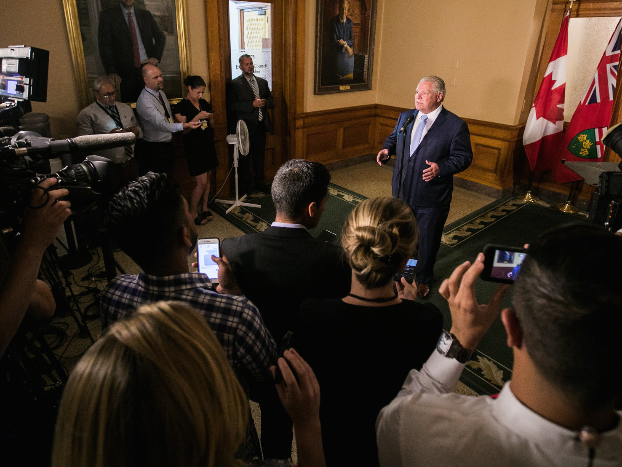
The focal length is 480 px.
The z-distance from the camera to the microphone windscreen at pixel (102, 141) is 40.7 inches.
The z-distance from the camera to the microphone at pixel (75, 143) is 40.1 inches.
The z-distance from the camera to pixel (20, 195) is 39.6 inches.
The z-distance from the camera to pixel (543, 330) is 25.7 inches.
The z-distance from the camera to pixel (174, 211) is 39.3 inches.
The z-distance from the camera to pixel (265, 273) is 46.3 inches.
